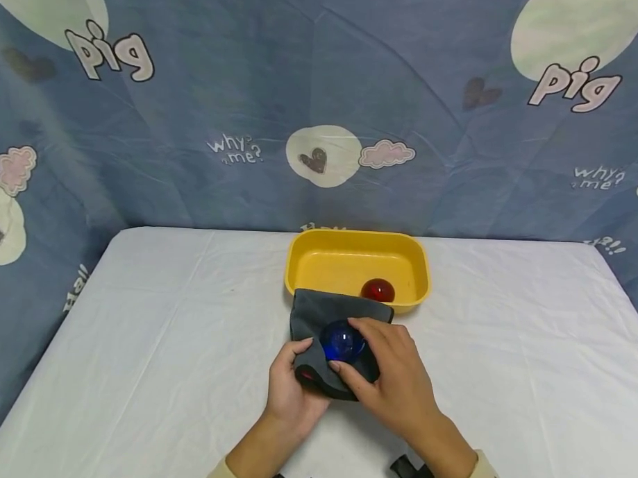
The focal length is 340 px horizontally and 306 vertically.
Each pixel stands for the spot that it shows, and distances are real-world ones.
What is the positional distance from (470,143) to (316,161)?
25.4 cm

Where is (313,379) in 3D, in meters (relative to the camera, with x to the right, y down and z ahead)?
(-0.006, 0.176, 0.383)

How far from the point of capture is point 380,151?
54.0 centimetres

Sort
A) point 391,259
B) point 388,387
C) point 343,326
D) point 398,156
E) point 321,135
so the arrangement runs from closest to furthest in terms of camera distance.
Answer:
point 388,387
point 343,326
point 321,135
point 398,156
point 391,259

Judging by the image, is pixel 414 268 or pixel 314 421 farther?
pixel 414 268

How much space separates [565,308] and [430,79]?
50.4 cm

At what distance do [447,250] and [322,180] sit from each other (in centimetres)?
31.8

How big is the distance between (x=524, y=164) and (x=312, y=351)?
1.587 ft

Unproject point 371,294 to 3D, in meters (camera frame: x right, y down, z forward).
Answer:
(0.089, 0.103, 0.563)

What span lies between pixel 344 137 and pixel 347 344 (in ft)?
1.086

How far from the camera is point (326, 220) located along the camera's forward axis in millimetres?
683

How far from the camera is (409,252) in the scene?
63.8cm

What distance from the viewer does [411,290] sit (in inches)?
24.20

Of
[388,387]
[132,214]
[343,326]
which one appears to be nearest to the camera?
[388,387]

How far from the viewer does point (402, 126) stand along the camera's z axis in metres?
0.508

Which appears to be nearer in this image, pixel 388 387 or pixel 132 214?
pixel 388 387

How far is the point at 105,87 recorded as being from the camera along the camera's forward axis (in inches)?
18.89

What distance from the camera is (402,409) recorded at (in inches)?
14.17

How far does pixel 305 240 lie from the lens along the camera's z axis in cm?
61.3

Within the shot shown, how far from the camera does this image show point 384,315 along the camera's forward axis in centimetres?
47.1

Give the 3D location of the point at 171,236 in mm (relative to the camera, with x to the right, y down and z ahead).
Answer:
(-292, -5, 695)

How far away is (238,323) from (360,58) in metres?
0.478
